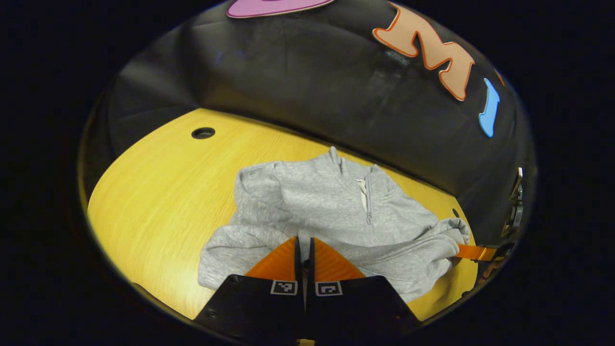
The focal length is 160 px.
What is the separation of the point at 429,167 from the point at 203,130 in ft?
1.97

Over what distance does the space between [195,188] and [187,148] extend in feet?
0.36

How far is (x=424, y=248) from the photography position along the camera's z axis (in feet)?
0.55

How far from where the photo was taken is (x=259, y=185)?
0.625ft

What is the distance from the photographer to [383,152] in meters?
0.35

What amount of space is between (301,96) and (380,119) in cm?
18.2

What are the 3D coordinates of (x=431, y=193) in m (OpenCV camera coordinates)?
(0.381, 0.060, 0.356)

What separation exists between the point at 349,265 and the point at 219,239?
123 millimetres

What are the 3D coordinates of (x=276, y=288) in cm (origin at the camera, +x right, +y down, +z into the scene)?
(-1.6, 6.6, 5.8)

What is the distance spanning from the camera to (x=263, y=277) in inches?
2.84

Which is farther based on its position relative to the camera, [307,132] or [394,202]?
[307,132]

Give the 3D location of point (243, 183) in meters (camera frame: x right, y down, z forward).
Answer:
(-0.082, 0.010, 0.185)

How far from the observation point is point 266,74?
0.25 m

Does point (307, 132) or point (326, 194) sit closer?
point (326, 194)

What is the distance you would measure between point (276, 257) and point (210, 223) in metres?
0.10

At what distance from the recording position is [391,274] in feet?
0.45

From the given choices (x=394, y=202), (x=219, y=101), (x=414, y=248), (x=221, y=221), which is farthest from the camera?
(x=219, y=101)

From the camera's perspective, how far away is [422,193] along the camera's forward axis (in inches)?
13.30

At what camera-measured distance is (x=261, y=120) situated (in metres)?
0.35

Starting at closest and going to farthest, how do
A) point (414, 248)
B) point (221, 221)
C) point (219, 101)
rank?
point (221, 221), point (414, 248), point (219, 101)

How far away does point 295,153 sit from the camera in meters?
0.30

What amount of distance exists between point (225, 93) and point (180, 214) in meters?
0.33
